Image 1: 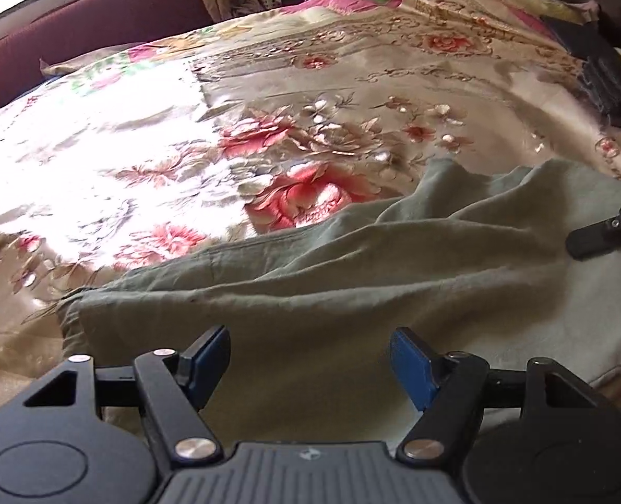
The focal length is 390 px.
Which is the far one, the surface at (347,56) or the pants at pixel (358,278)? the surface at (347,56)
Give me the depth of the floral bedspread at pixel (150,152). 16 in
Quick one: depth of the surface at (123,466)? 2 in
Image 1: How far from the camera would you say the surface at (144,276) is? 9 in
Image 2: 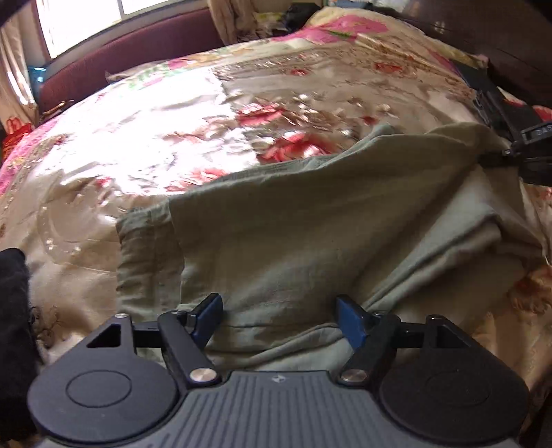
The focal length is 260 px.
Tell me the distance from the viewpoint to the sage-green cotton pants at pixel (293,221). 6 in
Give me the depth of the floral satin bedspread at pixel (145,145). 14 in
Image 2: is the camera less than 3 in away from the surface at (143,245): no
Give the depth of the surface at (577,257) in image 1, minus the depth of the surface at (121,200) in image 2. -2 in
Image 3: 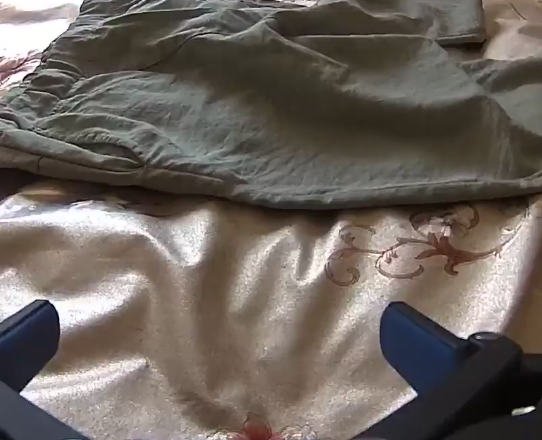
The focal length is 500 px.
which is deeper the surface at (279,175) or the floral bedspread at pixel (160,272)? the surface at (279,175)
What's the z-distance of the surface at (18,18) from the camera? 22 in
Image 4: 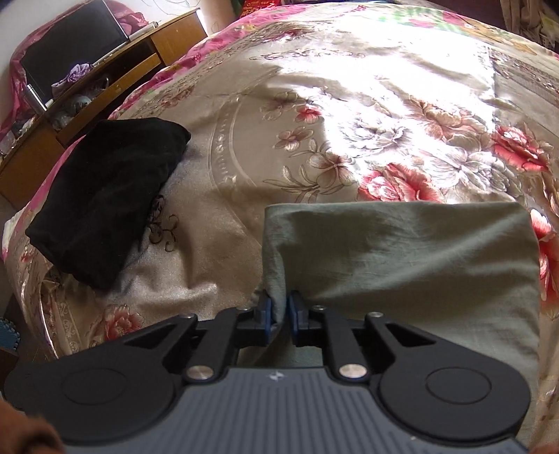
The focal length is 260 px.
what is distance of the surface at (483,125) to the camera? 9 in
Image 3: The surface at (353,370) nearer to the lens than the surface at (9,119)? yes
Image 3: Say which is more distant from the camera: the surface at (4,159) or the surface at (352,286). the surface at (4,159)
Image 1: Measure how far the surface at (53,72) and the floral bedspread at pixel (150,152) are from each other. 65 in
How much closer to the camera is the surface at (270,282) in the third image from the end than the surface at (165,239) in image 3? 4 in
